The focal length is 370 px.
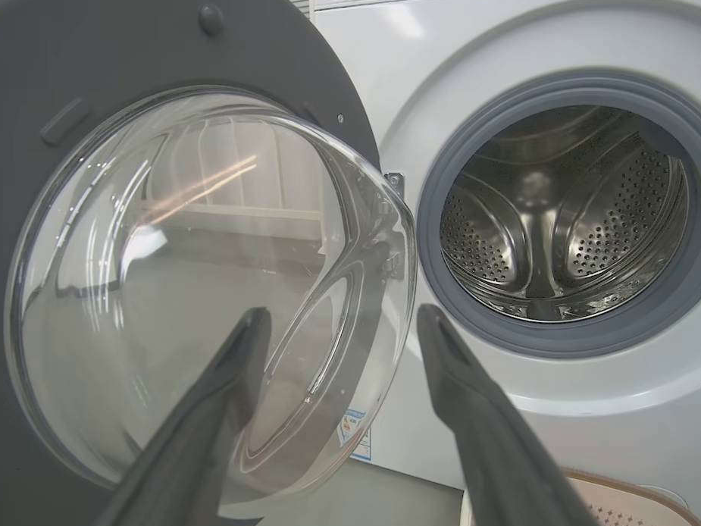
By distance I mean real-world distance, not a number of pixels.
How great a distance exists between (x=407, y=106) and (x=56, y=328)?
38.3 cm

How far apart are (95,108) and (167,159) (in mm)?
40

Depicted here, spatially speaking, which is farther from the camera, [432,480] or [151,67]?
[432,480]

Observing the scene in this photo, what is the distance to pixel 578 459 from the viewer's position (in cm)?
50.6

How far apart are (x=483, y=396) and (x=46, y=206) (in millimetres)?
190

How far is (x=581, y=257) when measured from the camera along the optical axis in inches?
28.30

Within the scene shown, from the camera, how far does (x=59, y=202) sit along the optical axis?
162mm

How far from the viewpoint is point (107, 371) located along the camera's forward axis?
7.29 inches

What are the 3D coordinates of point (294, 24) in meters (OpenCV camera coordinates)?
(-0.040, -0.172, 0.260)

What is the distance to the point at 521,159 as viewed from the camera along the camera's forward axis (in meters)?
0.694

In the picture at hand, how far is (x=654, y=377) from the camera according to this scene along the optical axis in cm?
45.0

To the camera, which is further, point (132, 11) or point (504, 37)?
point (504, 37)

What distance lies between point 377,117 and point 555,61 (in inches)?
7.43

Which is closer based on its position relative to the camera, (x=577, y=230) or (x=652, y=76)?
(x=652, y=76)

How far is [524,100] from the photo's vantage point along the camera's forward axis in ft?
1.268

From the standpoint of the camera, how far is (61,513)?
180 millimetres

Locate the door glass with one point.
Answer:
[190,280]

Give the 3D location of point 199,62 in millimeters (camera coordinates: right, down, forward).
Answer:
(-86, -115, 205)
